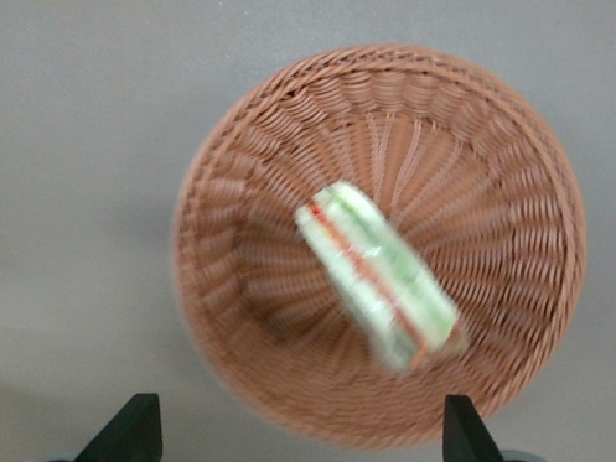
How far away does the surface at (x=127, y=290) sit from the point where this was shot?

approx. 16.4 inches

Which of the two, the sandwich at (x=374, y=274) or the surface at (x=45, y=335), is further from the camera? If something is missing from the image, reply null.

the surface at (x=45, y=335)

